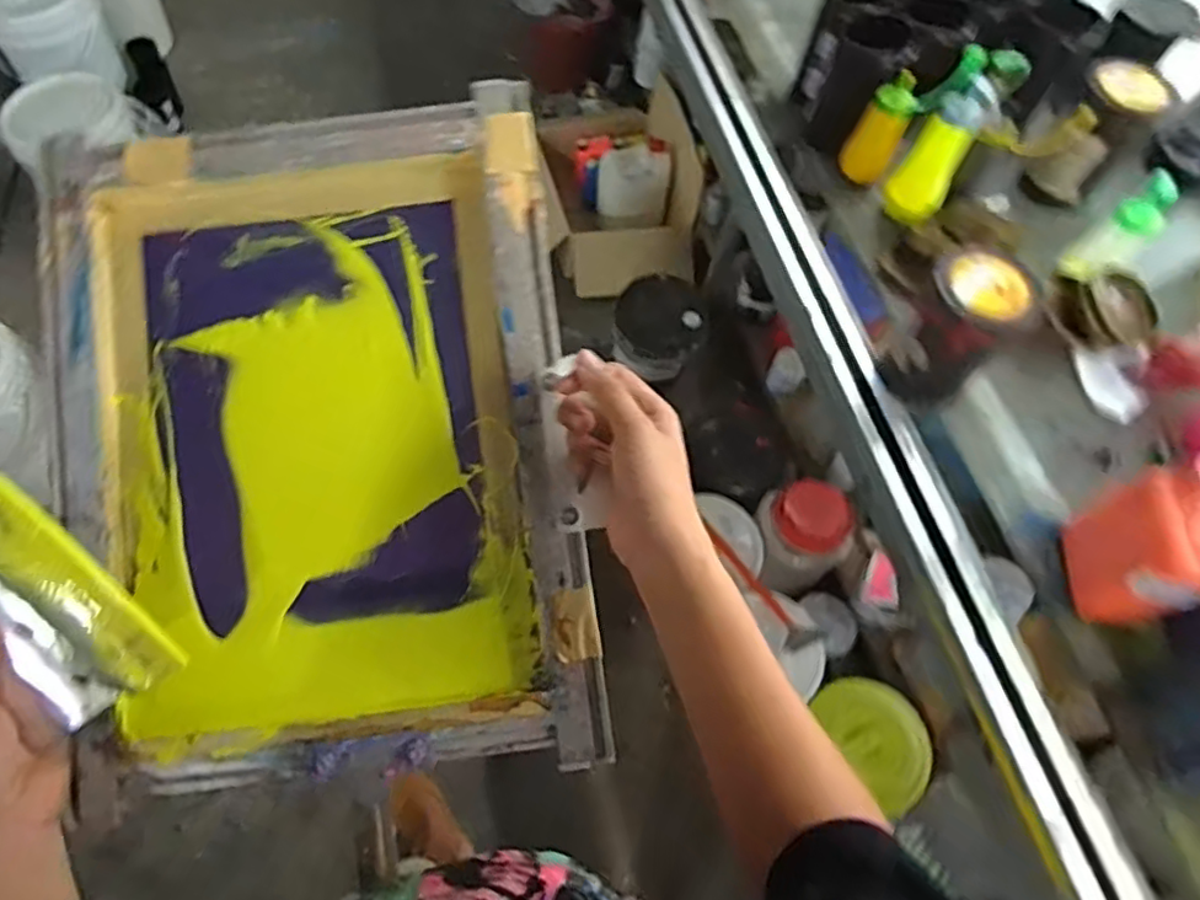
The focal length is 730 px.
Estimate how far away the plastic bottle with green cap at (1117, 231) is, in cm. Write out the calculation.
Endpoints: (1059, 275), (1171, 174)
Real size ≈ 19.0 cm
Apparent size = √((1171 − 1059)² + (275 − 174)²) = 151 px
Distance from the camera = focal length × real size / apparent size = 730 × 19.0 / 151 = 91.9 cm
